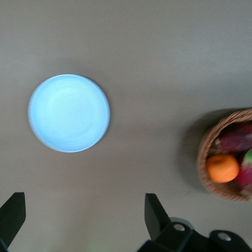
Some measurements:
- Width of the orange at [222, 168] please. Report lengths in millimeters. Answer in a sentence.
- Edge to edge, the orange at [222, 168] spans 77 mm.
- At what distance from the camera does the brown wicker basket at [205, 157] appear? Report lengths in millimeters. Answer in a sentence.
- From the lens, the brown wicker basket at [205, 157] is about 497 mm away.
